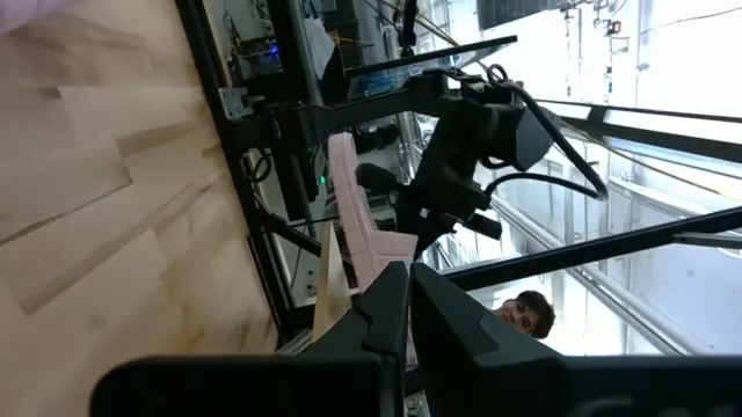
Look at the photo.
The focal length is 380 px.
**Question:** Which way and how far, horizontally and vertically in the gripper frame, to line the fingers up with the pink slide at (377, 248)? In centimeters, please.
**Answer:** Left by 0.8 cm; down by 11.5 cm.

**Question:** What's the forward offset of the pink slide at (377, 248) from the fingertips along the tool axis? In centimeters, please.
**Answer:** 26.1 cm.

